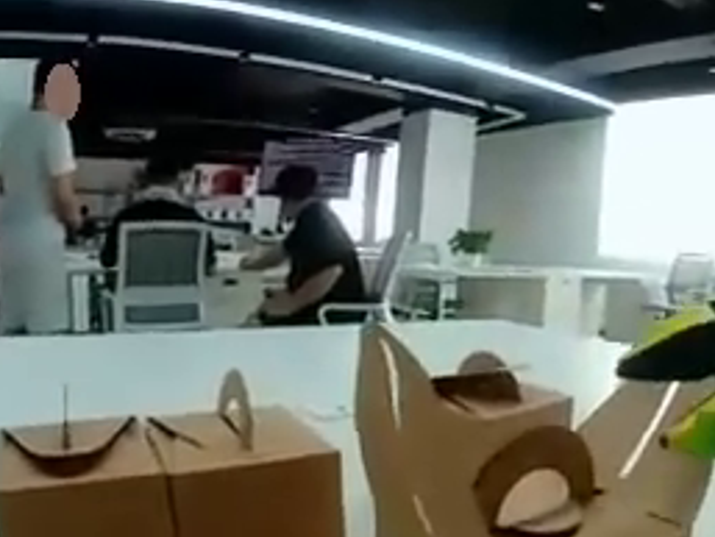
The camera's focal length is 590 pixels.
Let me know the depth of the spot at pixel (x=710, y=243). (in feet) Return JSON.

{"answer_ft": 13.1}

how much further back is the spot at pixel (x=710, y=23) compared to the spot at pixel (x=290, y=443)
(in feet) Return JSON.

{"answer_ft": 9.7}

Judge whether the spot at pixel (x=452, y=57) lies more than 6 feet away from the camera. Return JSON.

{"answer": true}

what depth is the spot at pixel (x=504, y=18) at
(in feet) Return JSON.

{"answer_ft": 12.5}

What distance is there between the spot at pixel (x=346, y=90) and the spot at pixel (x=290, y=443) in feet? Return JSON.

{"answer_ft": 18.0}

